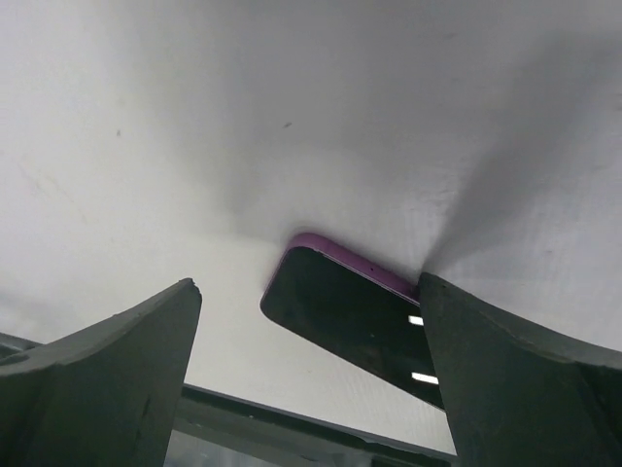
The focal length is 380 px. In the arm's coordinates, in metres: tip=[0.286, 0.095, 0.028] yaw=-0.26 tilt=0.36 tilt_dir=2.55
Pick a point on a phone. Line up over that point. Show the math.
Phone: pixel (340, 301)
Spot straight below the gripper: (320, 258)
Gap right in the image ~ 0.011 m
Gap up in the image ~ -0.025 m
Image right, in the arm's axes = (cos(yaw), sin(yaw)) = (cos(-0.26), sin(-0.26)) = (0.966, -0.257)
Image up, in the arm's axes = (-sin(yaw), cos(yaw)) = (0.257, 0.966)
Move = gap right * image right + gap up * image up = 0.011 * (0.966, -0.257) + (-0.025) * (0.257, 0.966) = (0.004, -0.027) m
Goal = tip + move = (0.286, 0.095) + (0.004, -0.027) = (0.290, 0.068) m
Length of the move = sqrt(0.004**2 + (-0.027)**2) = 0.027 m
Already lined up (within 0.02 m)? 0.027 >= 0.02, so no
